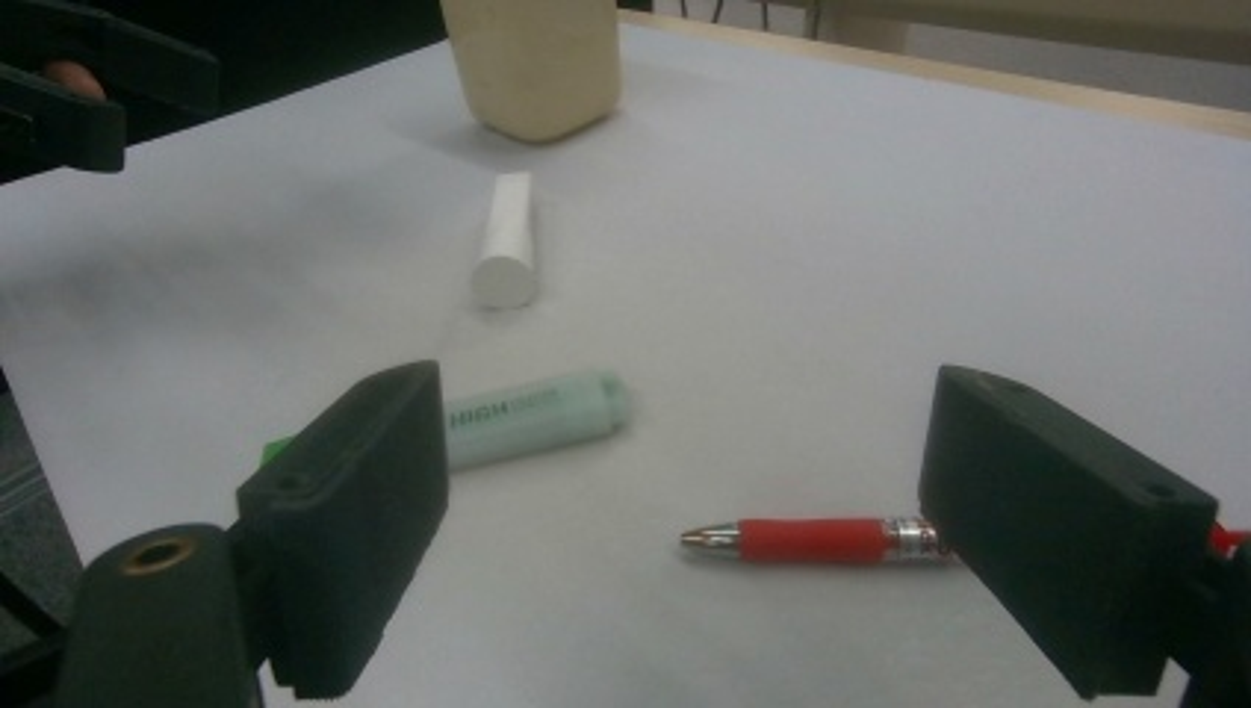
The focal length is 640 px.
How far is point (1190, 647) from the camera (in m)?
0.061
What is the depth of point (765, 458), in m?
0.206
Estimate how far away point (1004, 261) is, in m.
0.273
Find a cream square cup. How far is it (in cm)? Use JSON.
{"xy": [535, 63], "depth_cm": 36.5}
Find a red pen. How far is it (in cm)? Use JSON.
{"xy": [809, 541], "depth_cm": 17.3}
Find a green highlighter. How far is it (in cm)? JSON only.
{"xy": [523, 417], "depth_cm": 20.9}
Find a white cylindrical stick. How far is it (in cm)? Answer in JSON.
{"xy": [506, 243], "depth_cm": 27.2}
